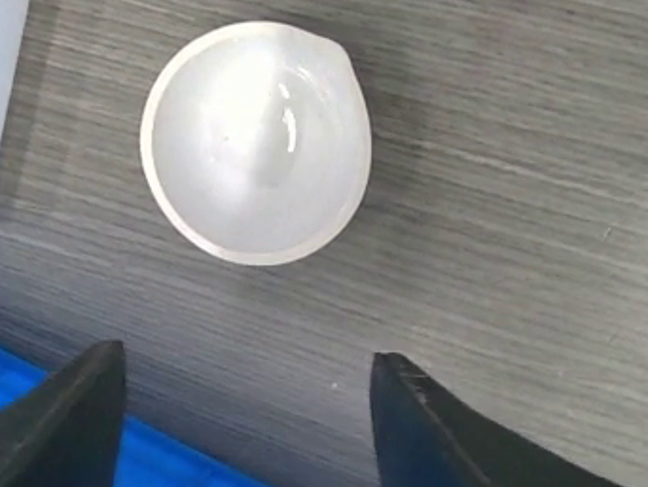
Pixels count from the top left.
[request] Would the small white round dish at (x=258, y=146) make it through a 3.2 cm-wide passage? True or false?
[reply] false
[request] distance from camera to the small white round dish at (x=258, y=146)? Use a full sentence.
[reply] The small white round dish at (x=258, y=146) is at a depth of 20.8 cm.
